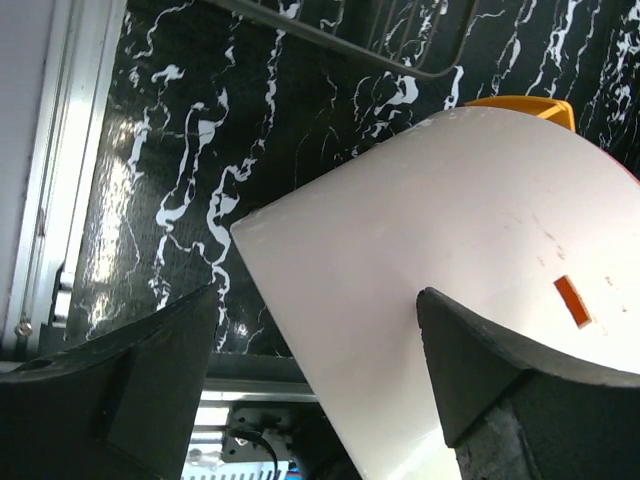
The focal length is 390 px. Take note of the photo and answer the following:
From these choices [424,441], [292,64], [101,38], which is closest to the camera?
[424,441]

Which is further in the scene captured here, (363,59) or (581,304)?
(363,59)

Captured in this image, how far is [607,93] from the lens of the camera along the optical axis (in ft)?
1.49

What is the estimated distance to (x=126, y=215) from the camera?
31.0 cm

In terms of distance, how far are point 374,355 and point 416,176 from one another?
80 millimetres

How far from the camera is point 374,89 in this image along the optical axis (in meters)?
0.35

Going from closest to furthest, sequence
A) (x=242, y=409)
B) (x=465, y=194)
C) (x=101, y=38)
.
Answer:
(x=465, y=194)
(x=101, y=38)
(x=242, y=409)

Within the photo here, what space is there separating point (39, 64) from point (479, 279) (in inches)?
13.63

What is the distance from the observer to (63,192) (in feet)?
1.00

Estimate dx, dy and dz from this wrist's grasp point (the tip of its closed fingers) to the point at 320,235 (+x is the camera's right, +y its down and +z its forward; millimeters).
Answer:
(1, -23, 19)

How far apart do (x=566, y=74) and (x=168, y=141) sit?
423mm

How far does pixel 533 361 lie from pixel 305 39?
12.32 inches

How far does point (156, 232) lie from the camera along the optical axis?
32.2 cm

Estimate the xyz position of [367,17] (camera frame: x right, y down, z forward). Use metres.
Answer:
(0.039, -0.194, 0.331)

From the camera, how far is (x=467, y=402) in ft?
0.33

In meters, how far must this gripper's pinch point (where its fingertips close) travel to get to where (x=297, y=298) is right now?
0.01

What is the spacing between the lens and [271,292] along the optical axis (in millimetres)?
161

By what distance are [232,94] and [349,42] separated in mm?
111

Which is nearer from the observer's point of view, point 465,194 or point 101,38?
point 465,194

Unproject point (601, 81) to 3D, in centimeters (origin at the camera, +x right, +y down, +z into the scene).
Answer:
(32.5, -18.8, 44.7)

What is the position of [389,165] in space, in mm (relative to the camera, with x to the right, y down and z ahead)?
(32, -37, 184)

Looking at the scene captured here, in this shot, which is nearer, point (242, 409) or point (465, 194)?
point (465, 194)

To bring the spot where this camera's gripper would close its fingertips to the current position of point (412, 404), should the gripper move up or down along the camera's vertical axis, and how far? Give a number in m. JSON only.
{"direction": "down", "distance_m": 0.040}

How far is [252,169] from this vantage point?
13.18 inches

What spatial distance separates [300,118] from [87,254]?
20.7cm

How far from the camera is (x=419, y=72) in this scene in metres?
0.36

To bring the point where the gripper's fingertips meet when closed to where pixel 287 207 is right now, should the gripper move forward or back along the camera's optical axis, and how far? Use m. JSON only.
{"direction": "forward", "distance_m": 0.037}
